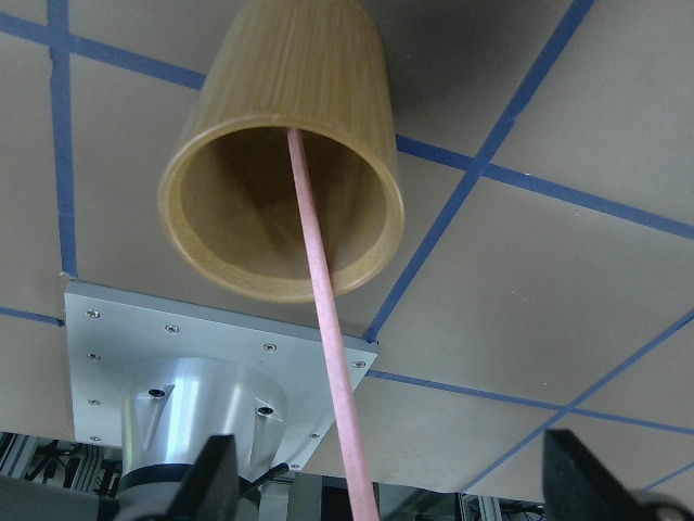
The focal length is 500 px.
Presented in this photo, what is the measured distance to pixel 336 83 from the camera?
0.170m

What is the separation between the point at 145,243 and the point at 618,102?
0.309 m

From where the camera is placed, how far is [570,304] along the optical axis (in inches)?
15.66

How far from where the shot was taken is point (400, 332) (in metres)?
0.423

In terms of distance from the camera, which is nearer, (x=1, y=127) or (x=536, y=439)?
(x=1, y=127)

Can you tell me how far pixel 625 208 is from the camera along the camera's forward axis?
1.077ft

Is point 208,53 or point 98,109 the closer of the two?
point 208,53

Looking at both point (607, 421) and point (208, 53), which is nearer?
point (208, 53)

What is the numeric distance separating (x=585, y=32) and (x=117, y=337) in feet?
1.271

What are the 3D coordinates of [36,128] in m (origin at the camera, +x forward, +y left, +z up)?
(0.285, 0.181, 0.073)

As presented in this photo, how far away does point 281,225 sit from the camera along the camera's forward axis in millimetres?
221

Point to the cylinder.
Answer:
[283,163]

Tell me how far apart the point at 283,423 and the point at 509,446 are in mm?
279

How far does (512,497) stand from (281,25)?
2.280 feet

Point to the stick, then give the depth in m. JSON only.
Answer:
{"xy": [326, 327], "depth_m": 0.169}

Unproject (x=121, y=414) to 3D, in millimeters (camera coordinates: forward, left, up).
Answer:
(477, 221, -149)

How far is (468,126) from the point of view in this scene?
28.5 centimetres

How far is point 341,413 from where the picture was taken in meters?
0.153

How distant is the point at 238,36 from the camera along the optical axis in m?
0.205
